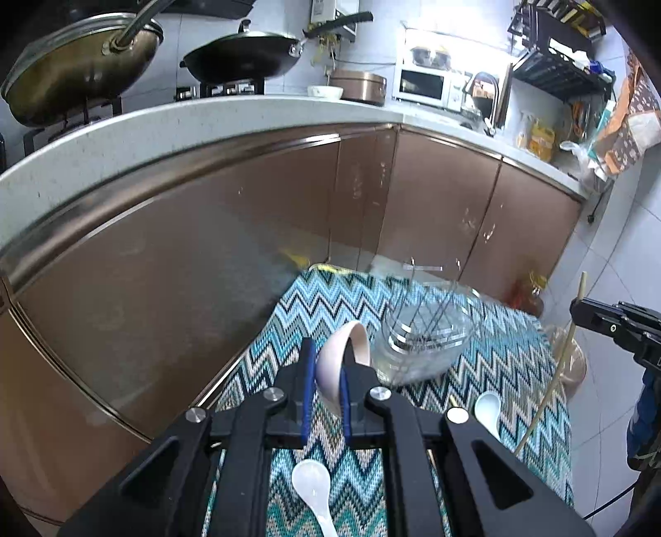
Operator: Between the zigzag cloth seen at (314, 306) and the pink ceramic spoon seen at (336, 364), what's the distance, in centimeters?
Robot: 36.3 centimeters
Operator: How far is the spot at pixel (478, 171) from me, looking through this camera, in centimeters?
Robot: 84.1 centimeters
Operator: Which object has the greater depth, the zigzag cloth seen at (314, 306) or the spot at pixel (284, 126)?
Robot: the zigzag cloth seen at (314, 306)
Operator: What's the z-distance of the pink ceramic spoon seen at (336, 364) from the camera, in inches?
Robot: 3.9 inches
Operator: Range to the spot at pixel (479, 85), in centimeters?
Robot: 92.5 centimeters
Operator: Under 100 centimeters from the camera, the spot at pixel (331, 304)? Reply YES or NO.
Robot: YES
